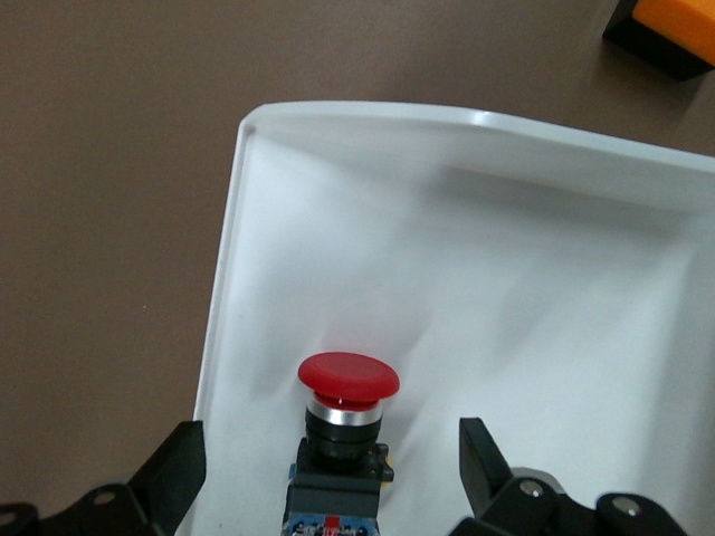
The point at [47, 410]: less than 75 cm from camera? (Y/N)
Y

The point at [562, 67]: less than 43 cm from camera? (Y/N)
Y

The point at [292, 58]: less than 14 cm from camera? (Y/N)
N

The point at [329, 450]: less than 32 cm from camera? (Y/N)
Y

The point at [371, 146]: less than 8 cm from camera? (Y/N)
N

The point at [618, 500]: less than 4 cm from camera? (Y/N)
N

